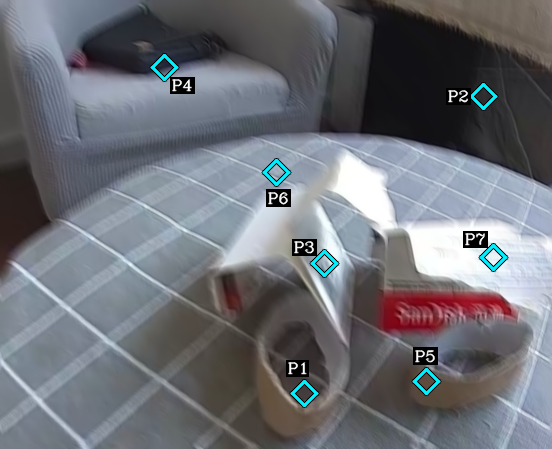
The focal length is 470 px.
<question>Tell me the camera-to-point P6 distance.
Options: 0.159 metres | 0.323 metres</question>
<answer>0.323 metres</answer>
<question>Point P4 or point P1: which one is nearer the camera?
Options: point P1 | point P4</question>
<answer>point P1</answer>
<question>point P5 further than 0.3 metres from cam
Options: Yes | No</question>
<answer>No</answer>
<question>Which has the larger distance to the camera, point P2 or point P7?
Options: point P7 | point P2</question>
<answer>point P2</answer>
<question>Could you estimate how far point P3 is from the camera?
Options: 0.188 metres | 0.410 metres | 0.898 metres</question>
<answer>0.188 metres</answer>
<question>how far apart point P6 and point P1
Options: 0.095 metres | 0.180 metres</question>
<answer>0.180 metres</answer>
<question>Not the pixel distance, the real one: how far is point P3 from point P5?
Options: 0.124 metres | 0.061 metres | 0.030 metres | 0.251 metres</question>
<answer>0.061 metres</answer>
